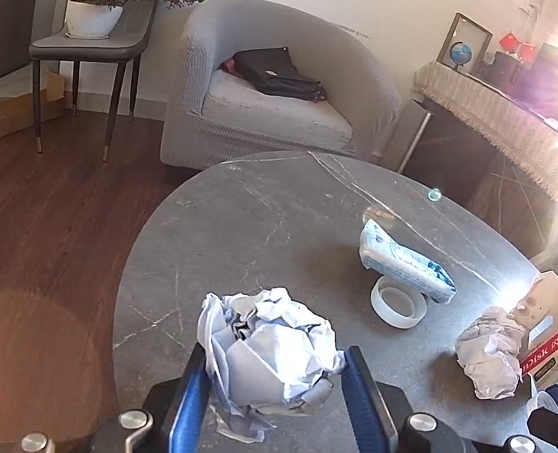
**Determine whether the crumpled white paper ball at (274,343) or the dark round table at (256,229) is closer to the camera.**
crumpled white paper ball

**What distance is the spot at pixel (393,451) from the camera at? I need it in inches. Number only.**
2.5

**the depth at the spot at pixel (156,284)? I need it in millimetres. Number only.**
183

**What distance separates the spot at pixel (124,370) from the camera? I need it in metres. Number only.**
0.137

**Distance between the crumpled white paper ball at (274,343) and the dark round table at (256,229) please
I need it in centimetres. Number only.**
15.2

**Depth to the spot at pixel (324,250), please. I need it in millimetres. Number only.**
255

